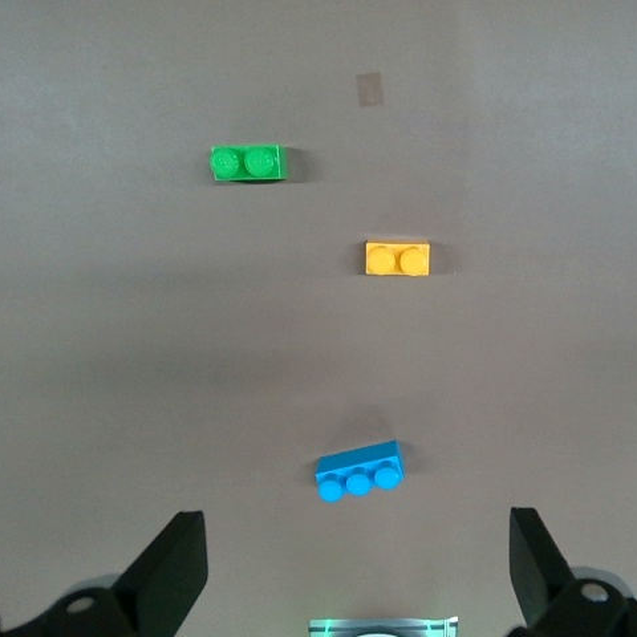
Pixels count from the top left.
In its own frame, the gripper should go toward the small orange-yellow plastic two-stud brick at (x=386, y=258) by 0.2 inches right and 3.8 inches up.
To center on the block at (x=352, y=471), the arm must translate left.
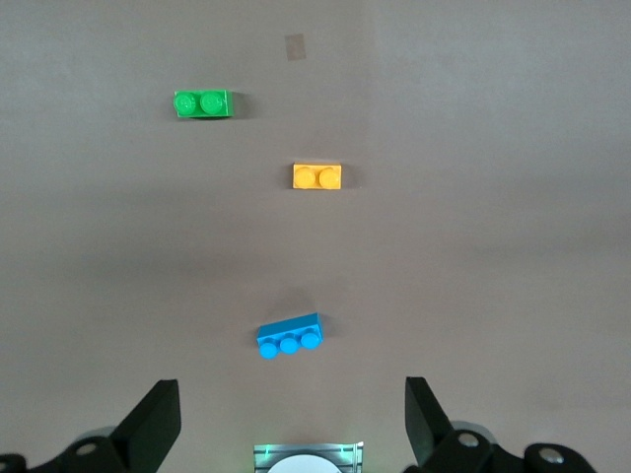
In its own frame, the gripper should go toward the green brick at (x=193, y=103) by 5.4 inches left and 7.8 inches up.
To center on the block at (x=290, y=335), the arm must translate left.
